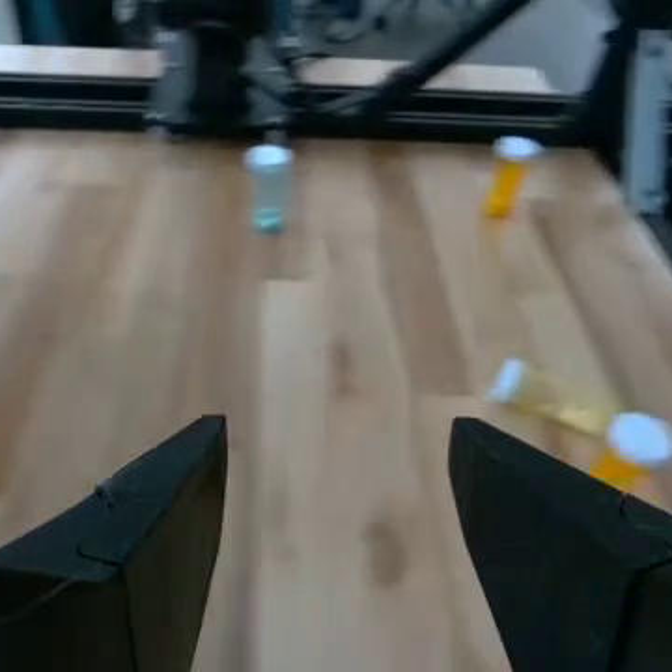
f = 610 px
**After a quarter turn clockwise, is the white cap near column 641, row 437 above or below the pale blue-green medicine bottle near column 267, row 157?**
Below.

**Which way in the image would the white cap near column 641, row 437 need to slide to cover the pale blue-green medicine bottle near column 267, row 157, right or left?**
Left.

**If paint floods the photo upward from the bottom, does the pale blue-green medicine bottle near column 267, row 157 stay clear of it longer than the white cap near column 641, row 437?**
Yes.

